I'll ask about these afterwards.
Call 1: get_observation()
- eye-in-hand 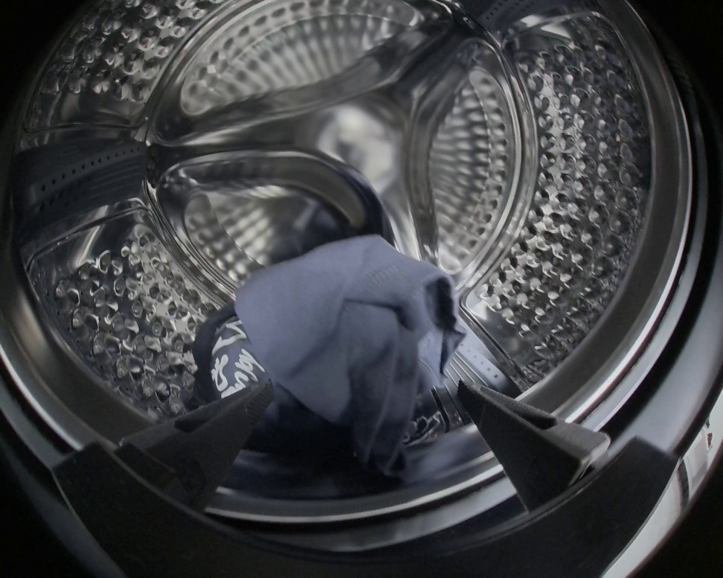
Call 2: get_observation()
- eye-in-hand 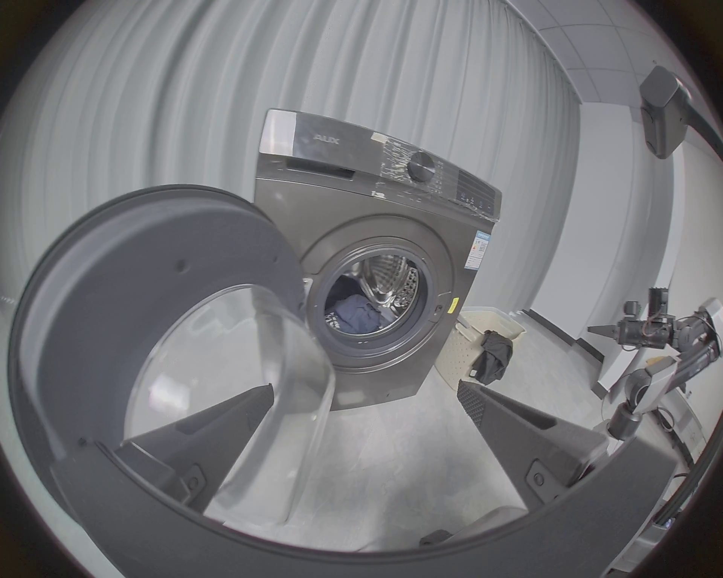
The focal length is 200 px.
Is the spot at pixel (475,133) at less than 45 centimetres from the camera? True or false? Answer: False
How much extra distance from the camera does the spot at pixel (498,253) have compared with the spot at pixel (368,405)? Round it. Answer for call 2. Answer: Roughly 64 centimetres.
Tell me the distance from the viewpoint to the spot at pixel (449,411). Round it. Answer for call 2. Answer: The depth is 72 centimetres.
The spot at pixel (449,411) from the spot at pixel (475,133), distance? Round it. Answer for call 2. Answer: 148 centimetres or so.
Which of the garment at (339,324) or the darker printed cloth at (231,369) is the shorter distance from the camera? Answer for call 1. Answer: The garment is nearer.
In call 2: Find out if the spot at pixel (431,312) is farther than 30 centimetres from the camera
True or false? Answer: True
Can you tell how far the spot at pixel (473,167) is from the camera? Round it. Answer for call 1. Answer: Close to 21 centimetres.
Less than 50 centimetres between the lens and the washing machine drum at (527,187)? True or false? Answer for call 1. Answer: True
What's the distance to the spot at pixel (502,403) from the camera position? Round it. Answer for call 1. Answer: 6 centimetres or so.
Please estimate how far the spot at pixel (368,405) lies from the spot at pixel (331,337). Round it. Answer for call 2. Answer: 41 centimetres
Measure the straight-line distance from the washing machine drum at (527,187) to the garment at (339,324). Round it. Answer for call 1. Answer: Around 33 centimetres, point to point.
